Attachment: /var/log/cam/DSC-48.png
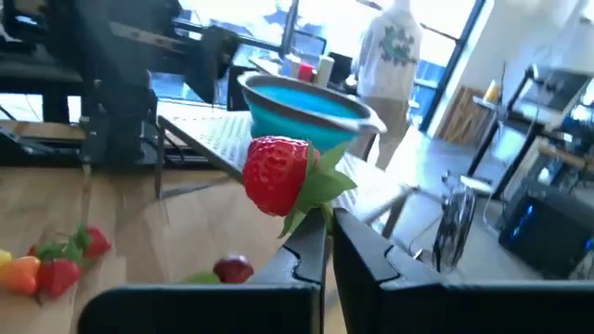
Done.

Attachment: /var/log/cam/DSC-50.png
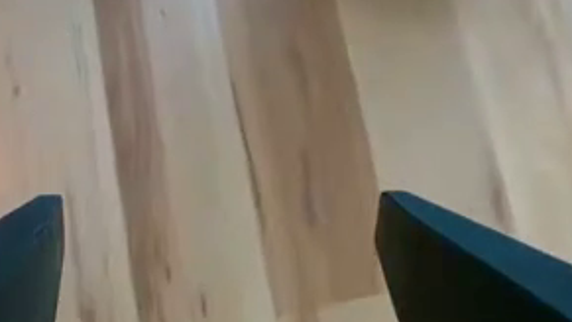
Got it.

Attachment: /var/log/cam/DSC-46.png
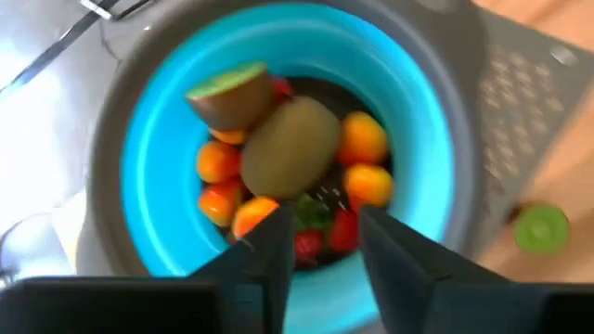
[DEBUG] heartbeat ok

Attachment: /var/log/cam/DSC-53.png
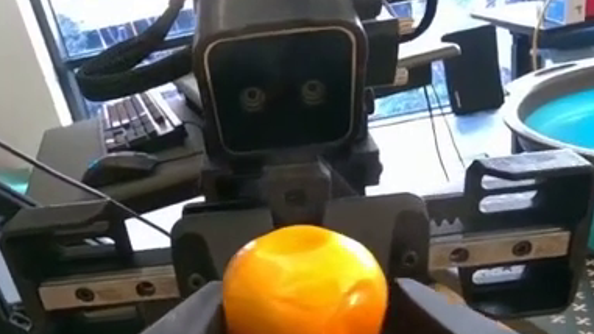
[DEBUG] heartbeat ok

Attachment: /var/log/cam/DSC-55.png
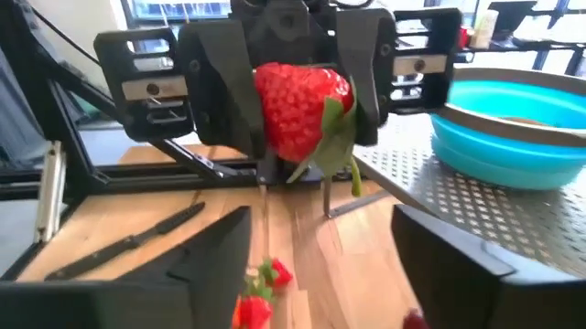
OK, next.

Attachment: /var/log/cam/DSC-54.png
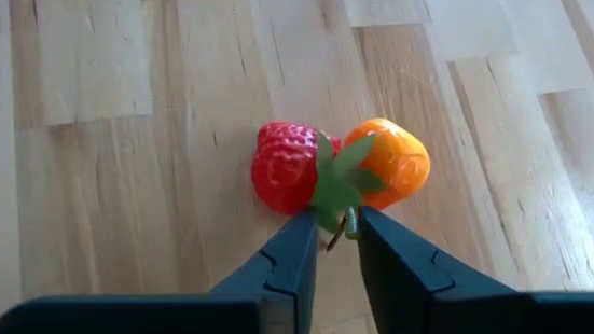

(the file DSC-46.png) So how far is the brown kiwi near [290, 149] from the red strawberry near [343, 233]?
0.2 feet
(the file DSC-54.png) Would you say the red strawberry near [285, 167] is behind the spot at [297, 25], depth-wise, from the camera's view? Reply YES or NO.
NO
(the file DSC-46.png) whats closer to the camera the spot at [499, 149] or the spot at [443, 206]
The spot at [443, 206]
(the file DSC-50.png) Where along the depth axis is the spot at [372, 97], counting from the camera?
0.8 feet
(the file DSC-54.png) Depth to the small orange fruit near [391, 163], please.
0.4 feet
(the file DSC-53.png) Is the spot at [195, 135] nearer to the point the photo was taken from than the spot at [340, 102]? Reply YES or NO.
NO
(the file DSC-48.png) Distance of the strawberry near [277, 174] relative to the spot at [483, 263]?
8.4 feet
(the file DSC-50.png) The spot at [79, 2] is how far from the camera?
0.7 feet
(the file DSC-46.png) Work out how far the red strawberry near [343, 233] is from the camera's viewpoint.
0.6 feet
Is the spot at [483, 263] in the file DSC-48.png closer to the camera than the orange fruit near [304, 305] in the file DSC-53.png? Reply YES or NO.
NO
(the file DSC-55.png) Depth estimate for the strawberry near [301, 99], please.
0.3 feet
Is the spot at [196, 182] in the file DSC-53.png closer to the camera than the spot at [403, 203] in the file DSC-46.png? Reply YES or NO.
NO
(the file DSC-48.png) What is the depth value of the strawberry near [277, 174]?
0.3 feet
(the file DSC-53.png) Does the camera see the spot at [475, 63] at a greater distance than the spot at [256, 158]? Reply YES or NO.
YES
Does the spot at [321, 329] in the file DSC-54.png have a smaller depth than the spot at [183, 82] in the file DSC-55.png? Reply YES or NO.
YES
